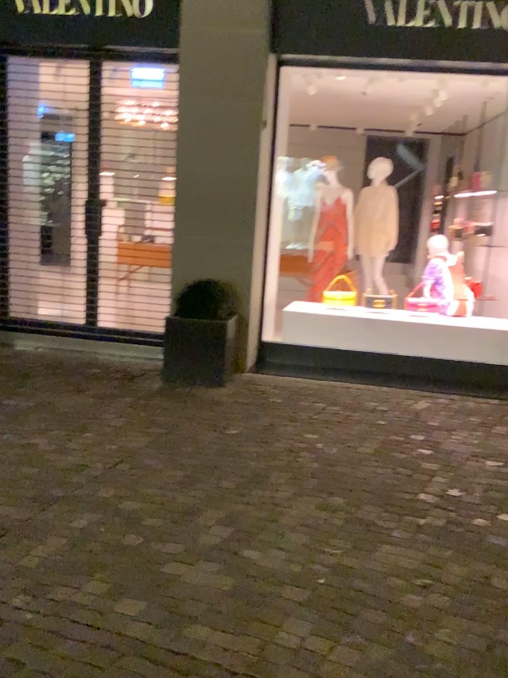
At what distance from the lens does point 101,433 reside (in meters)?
4.70

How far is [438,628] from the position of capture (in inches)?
109

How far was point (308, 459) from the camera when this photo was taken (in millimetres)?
4441

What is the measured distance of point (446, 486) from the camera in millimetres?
4150

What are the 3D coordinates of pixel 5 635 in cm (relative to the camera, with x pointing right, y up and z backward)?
(-79, -95, -258)

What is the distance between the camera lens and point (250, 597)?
9.58 feet

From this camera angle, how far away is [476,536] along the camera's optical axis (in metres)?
3.56

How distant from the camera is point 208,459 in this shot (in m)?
4.35

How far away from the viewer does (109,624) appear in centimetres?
269

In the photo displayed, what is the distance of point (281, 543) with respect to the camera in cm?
338
